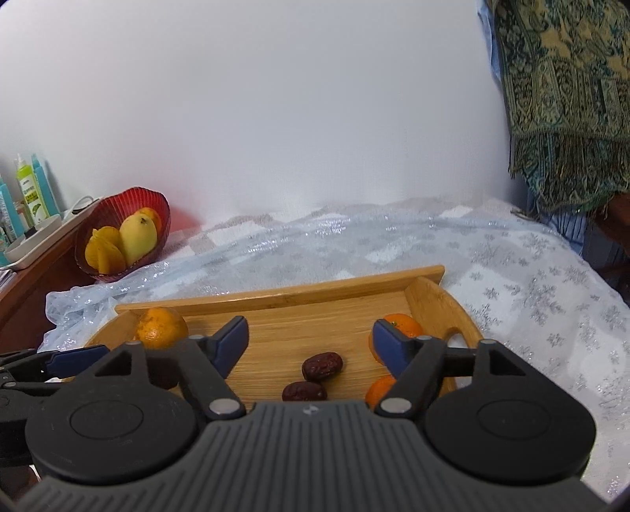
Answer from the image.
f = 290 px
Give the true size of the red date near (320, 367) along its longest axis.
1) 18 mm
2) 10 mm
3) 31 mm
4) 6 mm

3) 31 mm

